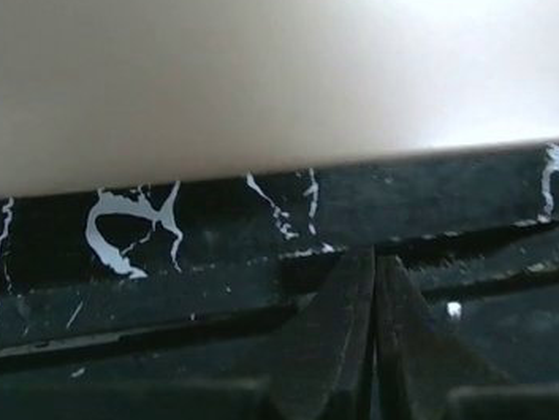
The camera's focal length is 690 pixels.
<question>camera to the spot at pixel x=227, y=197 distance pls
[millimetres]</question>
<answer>208 millimetres</answer>
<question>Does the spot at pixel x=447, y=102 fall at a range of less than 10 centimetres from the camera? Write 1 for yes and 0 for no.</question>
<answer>0</answer>
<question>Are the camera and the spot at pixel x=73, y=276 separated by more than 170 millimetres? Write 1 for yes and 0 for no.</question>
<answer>1</answer>
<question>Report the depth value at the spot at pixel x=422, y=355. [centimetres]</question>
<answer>8.7 centimetres</answer>
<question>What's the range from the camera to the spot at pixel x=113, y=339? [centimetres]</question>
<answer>23.1 centimetres</answer>
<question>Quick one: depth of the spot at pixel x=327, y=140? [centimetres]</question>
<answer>20.3 centimetres</answer>
